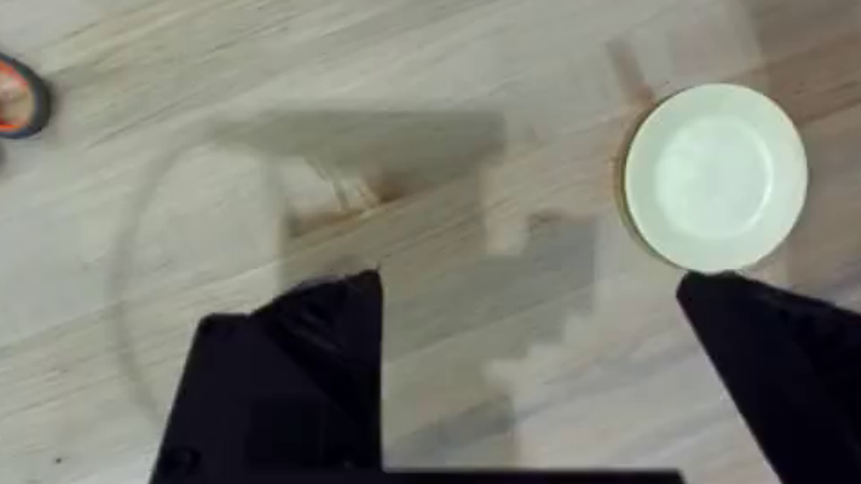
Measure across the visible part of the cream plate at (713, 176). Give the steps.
Actual size ≈ 11.9 cm
Edge pixels: (620, 177), (809, 177)
Size in the image = 809 - 620 = 189 px
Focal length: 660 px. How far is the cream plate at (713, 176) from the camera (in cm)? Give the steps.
Distance from the camera = focal length × actual size / size in the image = 660 × 11.9 / 189 = 41.6 cm
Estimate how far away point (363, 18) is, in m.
0.390
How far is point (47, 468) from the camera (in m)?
0.395
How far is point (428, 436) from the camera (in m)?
0.409
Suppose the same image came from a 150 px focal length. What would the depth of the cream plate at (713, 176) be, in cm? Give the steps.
Distance from the camera = focal length × actual size / size in the image = 150 × 11.9 / 189 = 9.4 cm
